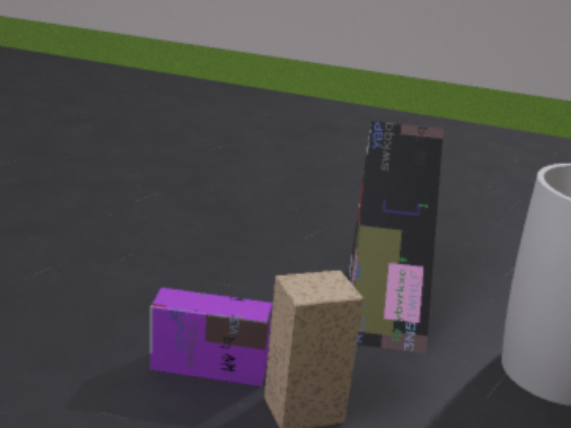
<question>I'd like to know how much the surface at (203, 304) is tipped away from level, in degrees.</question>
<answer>1 degree</answer>
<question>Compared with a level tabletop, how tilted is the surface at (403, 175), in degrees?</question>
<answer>50 degrees</answer>
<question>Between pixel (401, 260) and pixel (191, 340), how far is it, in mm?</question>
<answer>183 millimetres</answer>
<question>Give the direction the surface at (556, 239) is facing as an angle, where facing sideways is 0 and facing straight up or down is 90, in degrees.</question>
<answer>1 degree</answer>
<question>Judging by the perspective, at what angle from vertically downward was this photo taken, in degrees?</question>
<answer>67 degrees</answer>
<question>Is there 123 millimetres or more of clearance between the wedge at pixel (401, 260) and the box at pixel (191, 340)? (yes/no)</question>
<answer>No</answer>
